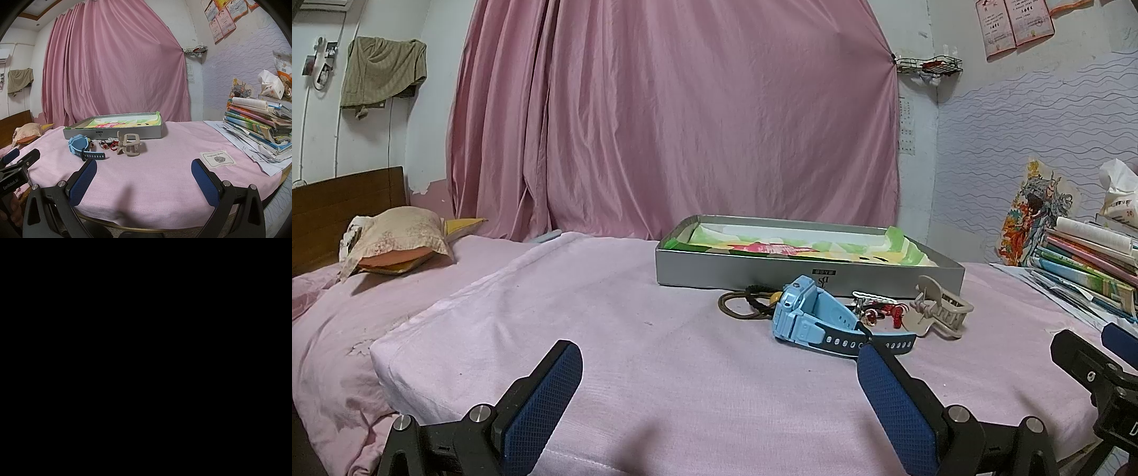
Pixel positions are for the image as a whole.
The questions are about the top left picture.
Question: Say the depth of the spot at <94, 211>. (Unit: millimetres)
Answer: 103

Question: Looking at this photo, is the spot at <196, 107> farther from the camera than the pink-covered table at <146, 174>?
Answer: Yes

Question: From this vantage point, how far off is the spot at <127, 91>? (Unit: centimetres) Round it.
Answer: 132

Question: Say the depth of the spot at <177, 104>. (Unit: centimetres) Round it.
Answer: 131

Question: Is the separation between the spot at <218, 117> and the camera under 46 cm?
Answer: No

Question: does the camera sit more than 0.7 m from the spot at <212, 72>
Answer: Yes

